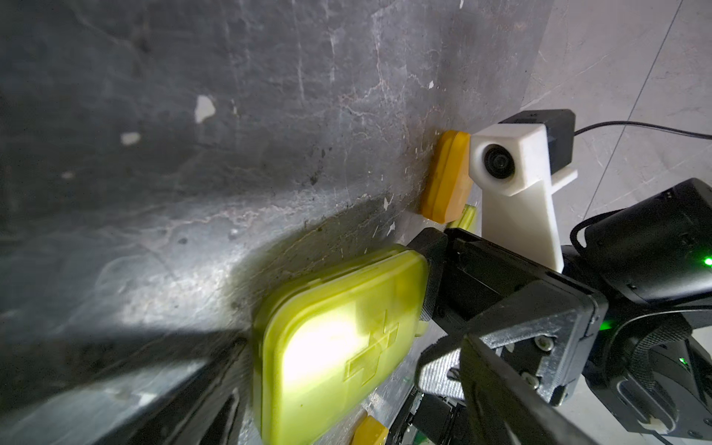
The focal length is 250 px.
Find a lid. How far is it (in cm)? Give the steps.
Position in the image: (337, 323)
Edges: (253, 402), (422, 256)
Apparent size = √((422 − 253)² + (402 − 256)²) = 223 px
Real size ≈ 9.7 cm
Distance from the camera = focal length × real size ÷ apparent size = 250 × 9.7 ÷ 223 = 10.9 cm
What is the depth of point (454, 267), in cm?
17.0
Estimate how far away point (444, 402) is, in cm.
44.7
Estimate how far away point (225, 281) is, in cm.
7.9
